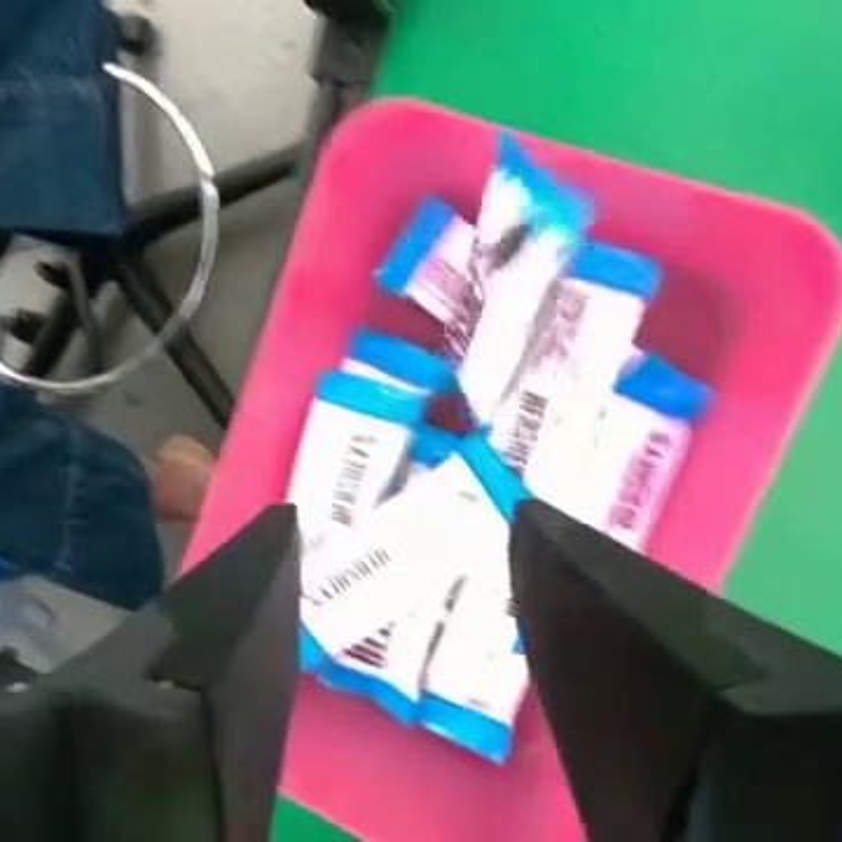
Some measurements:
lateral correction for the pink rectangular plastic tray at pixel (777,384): right by 98 mm
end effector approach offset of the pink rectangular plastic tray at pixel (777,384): 79 mm
